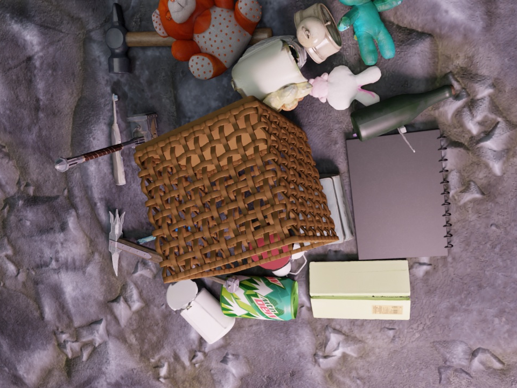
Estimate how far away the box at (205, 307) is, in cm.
102.0
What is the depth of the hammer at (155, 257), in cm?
100.4
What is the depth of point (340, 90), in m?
0.848
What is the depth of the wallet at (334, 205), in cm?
92.6
